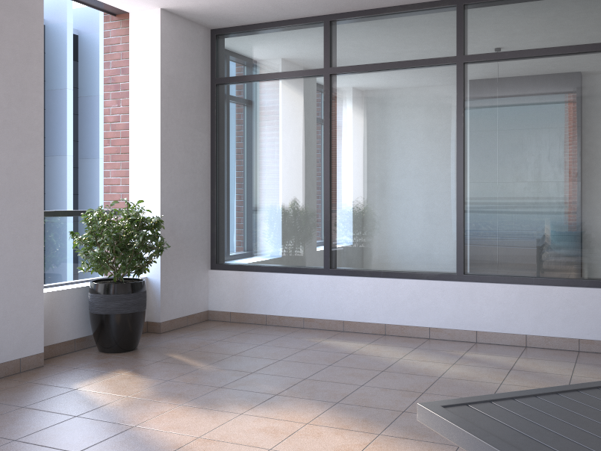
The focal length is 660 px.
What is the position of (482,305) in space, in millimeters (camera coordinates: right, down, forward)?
(1510, 659, 5452)

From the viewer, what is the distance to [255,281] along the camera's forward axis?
21.0ft

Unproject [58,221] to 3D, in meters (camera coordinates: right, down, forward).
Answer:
(-1.92, -0.03, 5.36)

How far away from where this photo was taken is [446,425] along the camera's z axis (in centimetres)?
208

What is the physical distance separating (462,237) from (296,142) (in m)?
1.80

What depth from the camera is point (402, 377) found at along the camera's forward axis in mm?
4413

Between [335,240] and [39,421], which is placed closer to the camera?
[39,421]

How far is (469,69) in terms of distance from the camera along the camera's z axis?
549cm

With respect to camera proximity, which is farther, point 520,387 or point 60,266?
point 60,266

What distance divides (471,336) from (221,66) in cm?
352

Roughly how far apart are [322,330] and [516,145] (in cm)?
237

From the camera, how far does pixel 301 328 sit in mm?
6164

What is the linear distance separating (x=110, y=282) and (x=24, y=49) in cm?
183

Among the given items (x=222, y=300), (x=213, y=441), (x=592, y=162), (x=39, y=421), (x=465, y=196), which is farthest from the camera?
(x=222, y=300)

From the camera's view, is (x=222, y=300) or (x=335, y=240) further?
(x=222, y=300)

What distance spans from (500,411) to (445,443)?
3.61ft

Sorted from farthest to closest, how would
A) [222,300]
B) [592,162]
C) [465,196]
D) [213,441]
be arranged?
[222,300] → [465,196] → [592,162] → [213,441]

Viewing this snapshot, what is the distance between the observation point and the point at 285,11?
235 inches

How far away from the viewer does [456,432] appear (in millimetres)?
2026

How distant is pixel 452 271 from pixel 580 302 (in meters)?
1.05

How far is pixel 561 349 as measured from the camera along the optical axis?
5.18 metres

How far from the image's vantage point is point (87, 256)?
508 cm

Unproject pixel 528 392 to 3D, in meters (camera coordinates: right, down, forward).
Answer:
(0.82, 0.60, 2.37)
